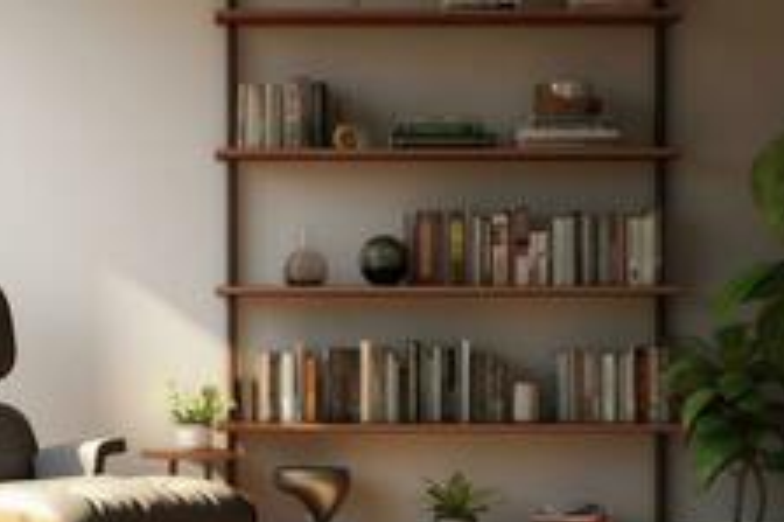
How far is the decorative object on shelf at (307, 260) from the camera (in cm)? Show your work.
Endpoints: (302, 227), (302, 286)
Real span ≈ 17.9 cm
Apparent span = 286 − 227 = 59 px
Focal length ≈ 2280 px
Distance = focal length × real span ÷ apparent span = 2280 × 17.9 ÷ 59 = 691.7 cm
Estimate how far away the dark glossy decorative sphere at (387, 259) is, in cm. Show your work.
Endpoints: (384, 234), (384, 286)
Real span ≈ 15.7 cm
Apparent span = 286 − 234 = 52 px
Distance = focal length × real span ÷ apparent span = 2280 × 15.7 ÷ 52 = 688.4 cm
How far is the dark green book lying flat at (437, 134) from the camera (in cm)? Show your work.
Endpoints: (389, 135), (498, 135)
Real span ≈ 32.8 cm
Apparent span = 498 − 389 = 109 px
Distance = focal length × real span ÷ apparent span = 2280 × 32.8 ÷ 109 = 686.1 cm
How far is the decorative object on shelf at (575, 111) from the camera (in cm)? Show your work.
Endpoints: (514, 134), (622, 131)
Real span ≈ 32.6 cm
Apparent span = √((622 − 514)² + (134 − 131)²) = 108 px
Distance = focal length × real span ÷ apparent span = 2280 × 32.6 ÷ 108 = 688.2 cm
